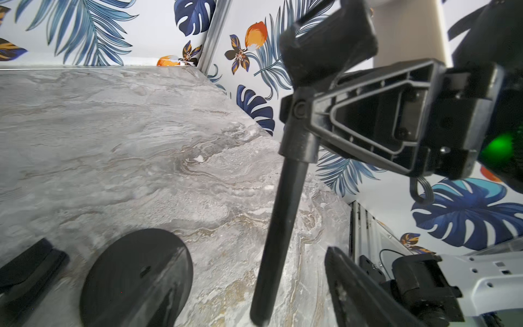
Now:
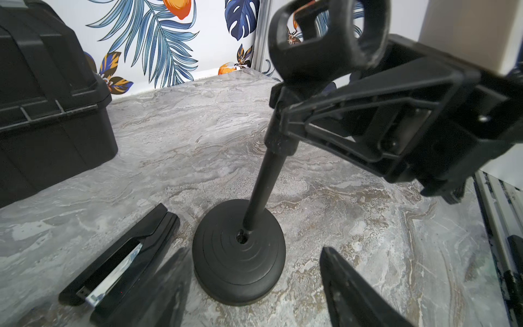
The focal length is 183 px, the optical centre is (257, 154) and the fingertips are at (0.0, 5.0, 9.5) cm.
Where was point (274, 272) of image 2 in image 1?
[176, 308]
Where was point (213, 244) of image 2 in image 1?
[110, 282]
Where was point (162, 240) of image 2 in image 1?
[38, 289]
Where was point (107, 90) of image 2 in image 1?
out of view
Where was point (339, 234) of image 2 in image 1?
[245, 261]
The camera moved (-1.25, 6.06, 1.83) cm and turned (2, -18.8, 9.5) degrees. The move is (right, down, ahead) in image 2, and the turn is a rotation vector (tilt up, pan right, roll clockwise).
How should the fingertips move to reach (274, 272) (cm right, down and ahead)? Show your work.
Same point in image 1: (176, 308)
Lens distortion: small, but non-square pixels can throw off triangulation
Depth ≈ 20.7 cm
Right of the camera ≈ 1.9 cm
Down from the camera ≈ 12.5 cm
Offset = (right, down, depth) - fingertips = (1.9, 12.5, 20.7) - (0.0, 5.0, 9.5) = (1.9, 7.5, 11.2) cm
Between the fingers? no
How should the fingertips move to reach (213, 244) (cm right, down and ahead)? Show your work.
Same point in image 1: (110, 282)
Lens distortion: small
Without the rotation = (110, 282) rotated by (-2, 18.8, -9.5) degrees = (207, 285)
Shift in y = 285 - 244 = 41 px
Pixels from centre = 285 - 154 = 131 px
Depth = (focal length * move down - pixels from centre * move ahead) / shift = (183 * 6.06 - 131 * 1.83) / 41 = (1108.98 - 239.73) / 41 = 869.25 / 41 = 21.2 cm
Right of the camera ≈ -5.2 cm
Down from the camera ≈ 9.8 cm
Offset = (right, down, depth) - fingertips = (-5.2, 9.8, 21.2) - (0.0, 5.0, 9.5) = (-5.2, 4.8, 11.7) cm
Between the fingers? no
